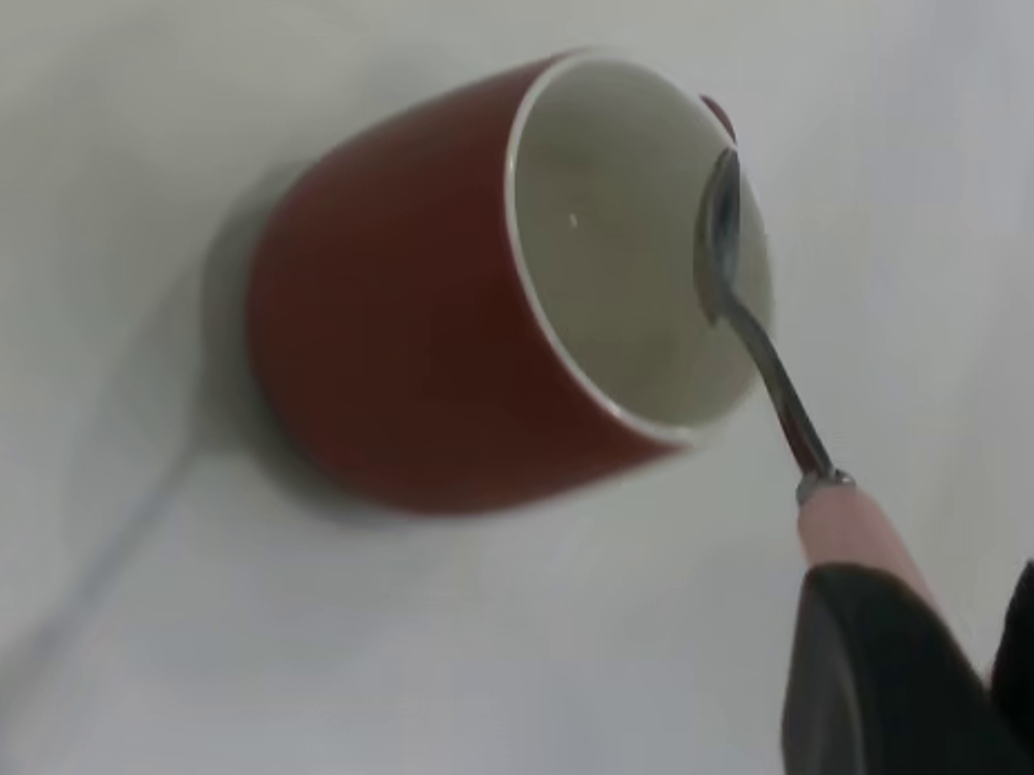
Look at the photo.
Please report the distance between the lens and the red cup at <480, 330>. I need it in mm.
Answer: 255 mm
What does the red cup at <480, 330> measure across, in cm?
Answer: 10.2 cm
